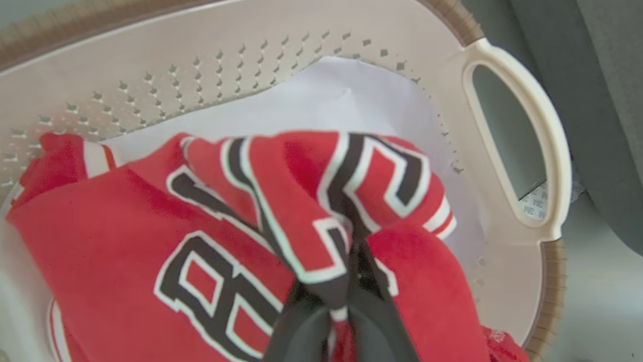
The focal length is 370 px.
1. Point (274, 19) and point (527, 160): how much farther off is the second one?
18.5 cm
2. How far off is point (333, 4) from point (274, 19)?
3.4 cm
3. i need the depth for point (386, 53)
23.0 cm
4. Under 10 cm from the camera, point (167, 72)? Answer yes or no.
No
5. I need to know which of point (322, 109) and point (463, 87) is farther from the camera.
Point (322, 109)
